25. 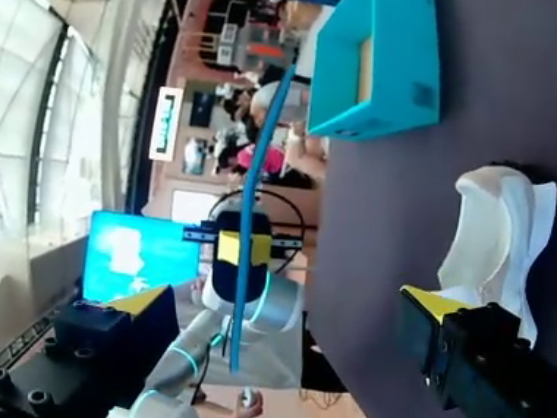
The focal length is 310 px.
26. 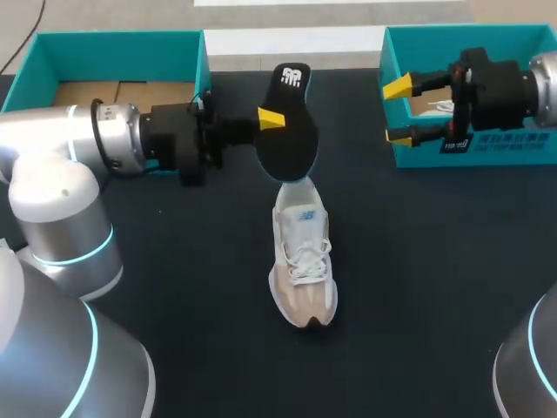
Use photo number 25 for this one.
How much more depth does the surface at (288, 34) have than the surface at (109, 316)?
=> 4.449 m.
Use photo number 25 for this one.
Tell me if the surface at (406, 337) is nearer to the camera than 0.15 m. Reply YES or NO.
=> YES.
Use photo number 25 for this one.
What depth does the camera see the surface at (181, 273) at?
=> 1.569 m.
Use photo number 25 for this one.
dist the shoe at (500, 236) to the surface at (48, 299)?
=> 6.690 m.
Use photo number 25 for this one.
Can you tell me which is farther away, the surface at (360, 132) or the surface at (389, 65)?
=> The surface at (360, 132).
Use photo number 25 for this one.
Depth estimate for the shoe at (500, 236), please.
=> 0.253 m.
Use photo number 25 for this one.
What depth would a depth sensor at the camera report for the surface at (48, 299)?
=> 4.617 m.
